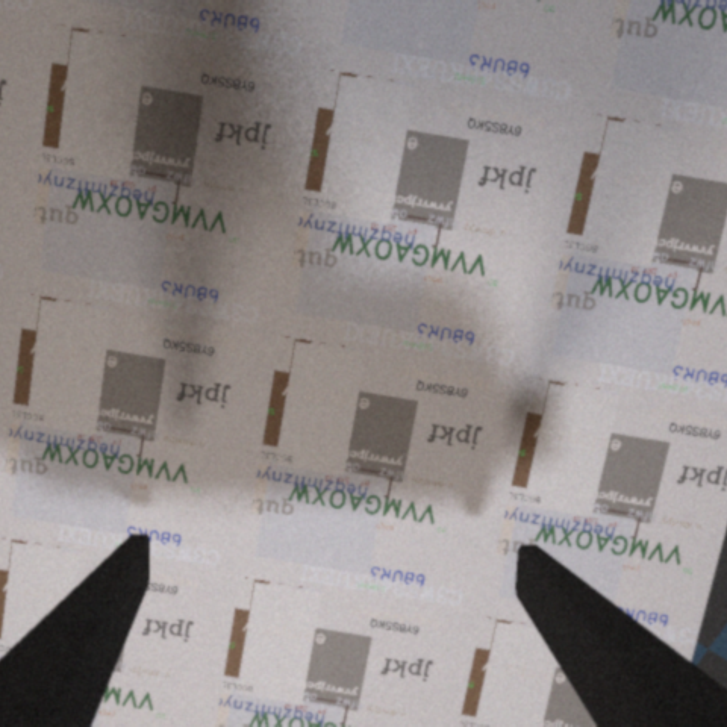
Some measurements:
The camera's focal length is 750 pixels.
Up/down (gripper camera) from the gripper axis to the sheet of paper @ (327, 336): up
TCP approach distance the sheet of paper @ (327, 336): 3.1 centimetres
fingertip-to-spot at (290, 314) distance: 5.9 centimetres
